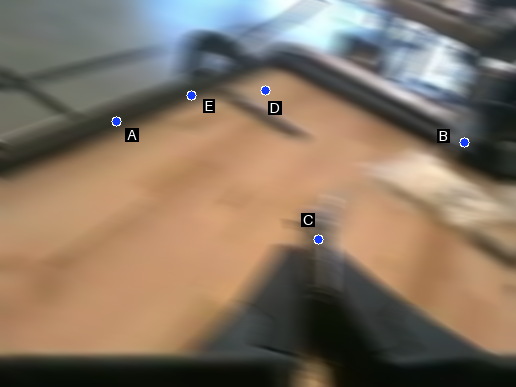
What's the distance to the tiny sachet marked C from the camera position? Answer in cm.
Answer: 9.5
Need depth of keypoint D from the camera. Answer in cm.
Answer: 64.6
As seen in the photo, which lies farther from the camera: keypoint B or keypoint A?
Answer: keypoint B
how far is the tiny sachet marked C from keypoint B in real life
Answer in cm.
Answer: 62.5
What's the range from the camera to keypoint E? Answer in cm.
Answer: 55.6
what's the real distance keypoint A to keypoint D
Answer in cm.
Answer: 25.8
